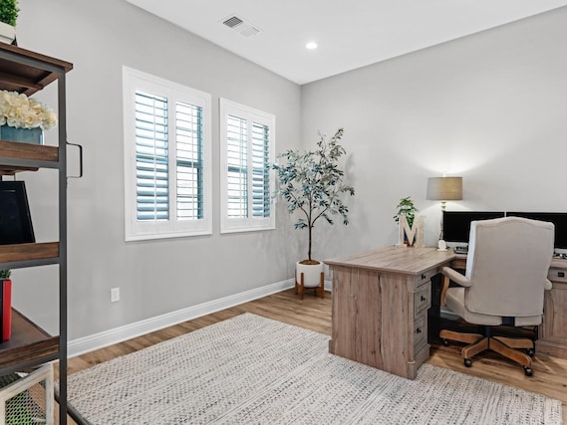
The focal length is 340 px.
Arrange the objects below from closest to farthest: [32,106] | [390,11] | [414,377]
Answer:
[32,106] < [414,377] < [390,11]

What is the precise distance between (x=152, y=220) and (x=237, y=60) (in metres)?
2.22

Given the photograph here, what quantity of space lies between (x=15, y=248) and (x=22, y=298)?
1.42 meters

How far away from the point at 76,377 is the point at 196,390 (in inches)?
35.3

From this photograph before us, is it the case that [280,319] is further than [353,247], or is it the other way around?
[353,247]

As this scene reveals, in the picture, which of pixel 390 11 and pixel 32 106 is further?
pixel 390 11

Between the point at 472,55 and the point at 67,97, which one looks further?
the point at 472,55

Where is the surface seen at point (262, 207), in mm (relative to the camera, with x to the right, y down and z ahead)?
(-278, -66, 4543)

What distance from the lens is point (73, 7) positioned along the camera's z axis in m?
2.74

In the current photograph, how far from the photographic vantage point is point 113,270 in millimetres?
3024

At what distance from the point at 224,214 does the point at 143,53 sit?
5.97 feet

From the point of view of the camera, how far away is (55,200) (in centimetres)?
269

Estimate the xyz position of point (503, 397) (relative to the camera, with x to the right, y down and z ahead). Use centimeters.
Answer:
(140, 118, 215)

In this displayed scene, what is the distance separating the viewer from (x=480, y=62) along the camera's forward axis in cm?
357

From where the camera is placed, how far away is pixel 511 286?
94.7 inches

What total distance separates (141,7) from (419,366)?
388 centimetres

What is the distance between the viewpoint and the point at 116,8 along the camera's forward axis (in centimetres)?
299

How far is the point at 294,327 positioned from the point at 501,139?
2839 mm

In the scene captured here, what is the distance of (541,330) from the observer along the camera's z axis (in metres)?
2.78

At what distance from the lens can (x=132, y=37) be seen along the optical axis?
10.2ft

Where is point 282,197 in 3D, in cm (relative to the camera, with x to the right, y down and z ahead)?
(-1, -21, 482)

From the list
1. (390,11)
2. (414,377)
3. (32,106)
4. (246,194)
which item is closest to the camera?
(32,106)

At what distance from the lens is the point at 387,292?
248 cm
